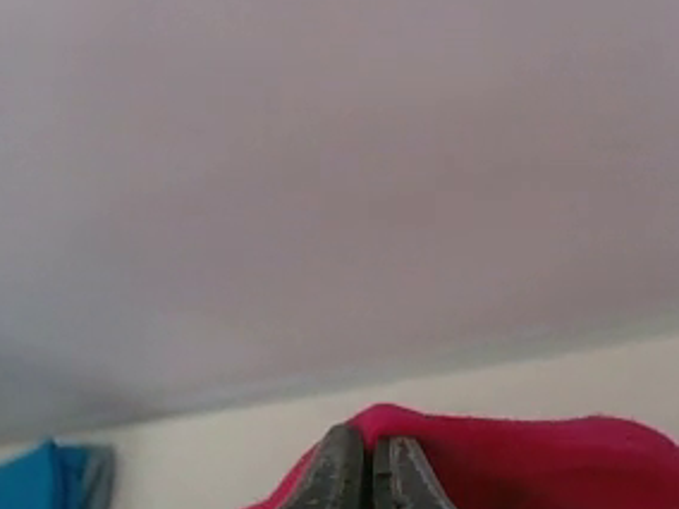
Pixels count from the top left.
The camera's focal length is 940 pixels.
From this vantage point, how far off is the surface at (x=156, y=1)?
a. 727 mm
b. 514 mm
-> b
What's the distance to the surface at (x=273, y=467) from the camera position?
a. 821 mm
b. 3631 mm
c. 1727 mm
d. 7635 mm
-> a
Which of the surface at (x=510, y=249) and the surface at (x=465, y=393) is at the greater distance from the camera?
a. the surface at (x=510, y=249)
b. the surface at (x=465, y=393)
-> b
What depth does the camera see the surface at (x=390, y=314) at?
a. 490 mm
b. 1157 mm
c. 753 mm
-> c
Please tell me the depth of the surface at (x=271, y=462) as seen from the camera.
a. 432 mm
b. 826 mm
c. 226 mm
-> b
